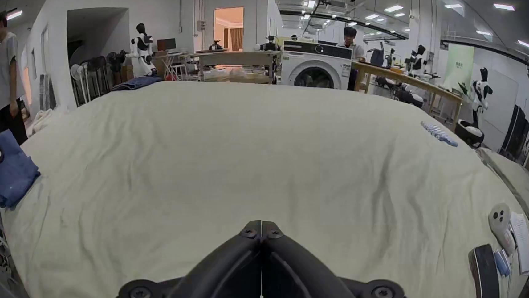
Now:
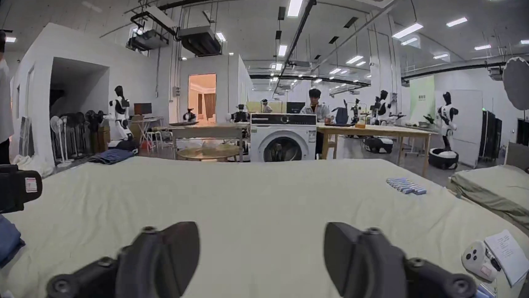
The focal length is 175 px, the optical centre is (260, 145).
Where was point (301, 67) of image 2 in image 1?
[335, 7]
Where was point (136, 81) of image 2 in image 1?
[158, 19]
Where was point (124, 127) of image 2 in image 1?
[148, 62]
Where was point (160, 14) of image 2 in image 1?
out of view
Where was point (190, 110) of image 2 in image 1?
[216, 42]
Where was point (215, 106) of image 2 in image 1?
[242, 41]
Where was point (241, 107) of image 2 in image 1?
[270, 38]
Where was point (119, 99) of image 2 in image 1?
[141, 36]
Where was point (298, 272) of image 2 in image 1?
[339, 182]
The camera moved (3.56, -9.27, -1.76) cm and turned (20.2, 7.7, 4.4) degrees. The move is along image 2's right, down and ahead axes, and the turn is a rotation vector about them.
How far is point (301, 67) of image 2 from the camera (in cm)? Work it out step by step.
Match in image 1: (335, 7)
Lens distortion: too large to triangulate
Estimated depth: about 853.6 cm
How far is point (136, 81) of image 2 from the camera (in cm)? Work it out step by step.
Match in image 1: (158, 19)
Lens distortion: too large to triangulate
Estimated depth: about 463.3 cm
